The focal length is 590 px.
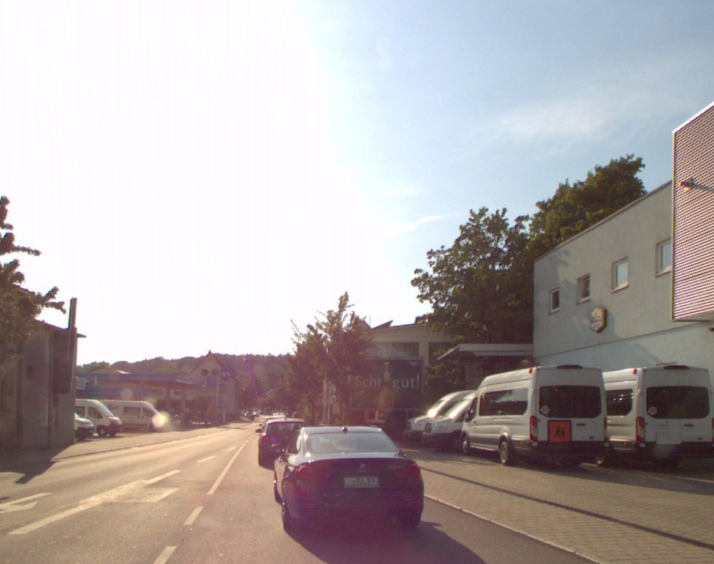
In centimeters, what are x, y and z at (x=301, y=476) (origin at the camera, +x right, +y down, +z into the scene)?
(-66, 227, 679)

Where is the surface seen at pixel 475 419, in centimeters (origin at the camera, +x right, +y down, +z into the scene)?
(383, 457, 2016)

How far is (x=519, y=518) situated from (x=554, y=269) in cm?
2069

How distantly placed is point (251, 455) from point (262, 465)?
4408mm

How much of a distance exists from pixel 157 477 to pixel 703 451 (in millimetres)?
13944

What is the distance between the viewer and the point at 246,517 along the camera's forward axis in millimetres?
8102

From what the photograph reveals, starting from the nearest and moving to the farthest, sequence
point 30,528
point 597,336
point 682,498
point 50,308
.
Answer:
point 30,528
point 682,498
point 50,308
point 597,336

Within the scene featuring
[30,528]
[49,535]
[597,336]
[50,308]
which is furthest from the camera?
[597,336]

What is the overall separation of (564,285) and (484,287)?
5723mm

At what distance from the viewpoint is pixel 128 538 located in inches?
263

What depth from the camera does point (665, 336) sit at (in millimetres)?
19972

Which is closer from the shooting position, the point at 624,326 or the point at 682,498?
the point at 682,498

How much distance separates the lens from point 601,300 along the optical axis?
77.7 ft

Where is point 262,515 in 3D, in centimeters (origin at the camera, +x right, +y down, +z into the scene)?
(-142, 347, 843)

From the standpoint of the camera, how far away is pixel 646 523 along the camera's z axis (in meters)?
8.08

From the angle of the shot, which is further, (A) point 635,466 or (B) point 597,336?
(B) point 597,336

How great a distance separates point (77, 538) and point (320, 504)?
10.4 feet

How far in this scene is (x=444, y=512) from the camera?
8.98m

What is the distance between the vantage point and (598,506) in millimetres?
9577

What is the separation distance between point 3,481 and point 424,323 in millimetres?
28035

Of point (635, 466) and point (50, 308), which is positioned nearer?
point (635, 466)

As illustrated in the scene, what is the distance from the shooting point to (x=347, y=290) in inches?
1197

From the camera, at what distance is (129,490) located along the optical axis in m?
11.7
